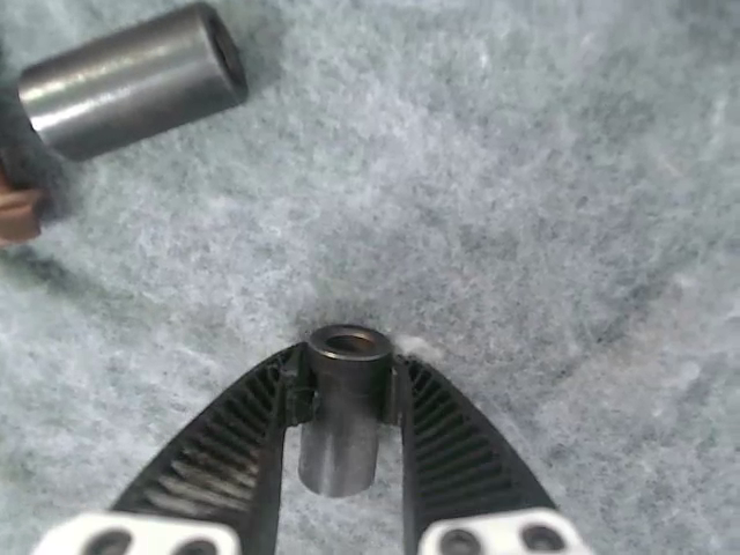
**Question:** Measure the spot at (91,211) to the dark sleeve at (342,416), straight line. Give it in cm.
**Answer:** 7.0

**Question:** What distance is the dark sleeve at (342,416) from the camera at in cm?
**Answer:** 11.2

**Question:** I need the actual distance from the spare sleeve at (126,82) to the spot at (123,487), not the on-screen one. Give it in cm.
**Answer:** 10.2

**Question:** Checking: how far is the spot at (569,322) from the spot at (304,470) in cm?
**Answer:** 7.0

**Question:** Determine whether the spare sleeve at (126,82) is located at a distance greater than 6.8 centimeters from the camera.
**Answer:** Yes

**Question:** Please tell me whether the spot at (123,487) or the spot at (457,409) is farther from the camera.
**Answer:** spot at (123,487)

**Question:** i need the depth for the spot at (335,36)
Give it in cm.
**Answer:** 10.4

**Question:** In this picture, how far from the camera is the spot at (569,322) in cm?
**Answer:** 12.3

